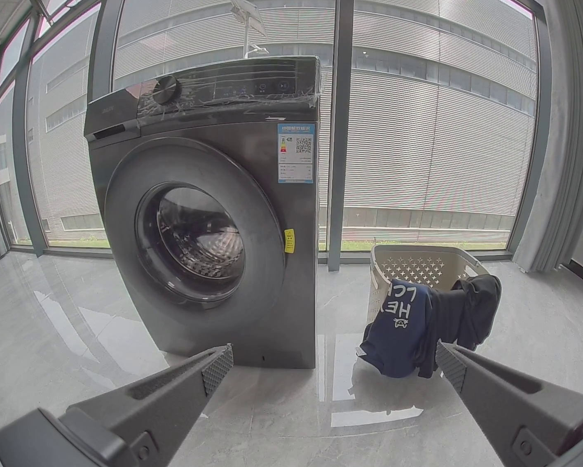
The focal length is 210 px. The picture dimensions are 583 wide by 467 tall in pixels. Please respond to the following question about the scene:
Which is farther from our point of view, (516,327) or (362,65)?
(362,65)

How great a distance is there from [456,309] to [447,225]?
3.262 ft

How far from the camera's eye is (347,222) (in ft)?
4.169

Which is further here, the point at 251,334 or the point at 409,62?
the point at 409,62

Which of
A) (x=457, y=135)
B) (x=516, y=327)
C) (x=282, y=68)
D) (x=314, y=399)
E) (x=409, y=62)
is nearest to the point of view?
(x=282, y=68)

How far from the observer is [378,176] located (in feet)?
3.755

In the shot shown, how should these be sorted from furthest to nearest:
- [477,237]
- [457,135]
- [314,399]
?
[477,237] → [457,135] → [314,399]

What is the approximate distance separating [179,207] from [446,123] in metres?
1.380

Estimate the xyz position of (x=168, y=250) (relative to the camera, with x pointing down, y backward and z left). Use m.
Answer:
(0.048, -0.603, 0.365)

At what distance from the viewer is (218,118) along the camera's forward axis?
374 millimetres

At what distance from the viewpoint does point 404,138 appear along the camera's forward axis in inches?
41.05

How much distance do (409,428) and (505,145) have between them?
5.568ft

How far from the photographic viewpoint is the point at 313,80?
1.075 ft

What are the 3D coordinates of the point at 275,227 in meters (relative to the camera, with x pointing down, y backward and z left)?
(-0.012, -0.401, 0.031)

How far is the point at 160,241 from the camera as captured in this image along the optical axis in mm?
579

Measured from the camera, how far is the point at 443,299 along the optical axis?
0.466 meters

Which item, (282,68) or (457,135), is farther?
(457,135)

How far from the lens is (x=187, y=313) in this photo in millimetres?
585

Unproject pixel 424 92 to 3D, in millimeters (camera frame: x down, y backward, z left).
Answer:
(-808, -924, -707)

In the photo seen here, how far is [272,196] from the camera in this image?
423 mm

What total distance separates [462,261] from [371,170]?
71.5 centimetres

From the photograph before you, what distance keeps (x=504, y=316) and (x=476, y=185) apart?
86.2cm

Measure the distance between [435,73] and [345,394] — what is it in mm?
1586
